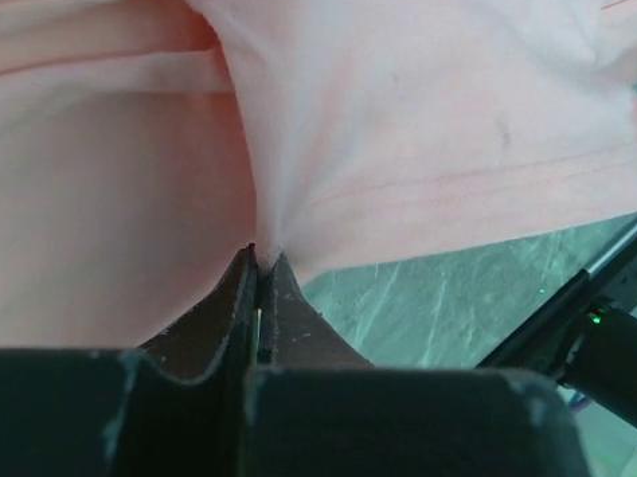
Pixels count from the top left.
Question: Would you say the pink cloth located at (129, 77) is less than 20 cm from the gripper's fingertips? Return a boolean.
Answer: true

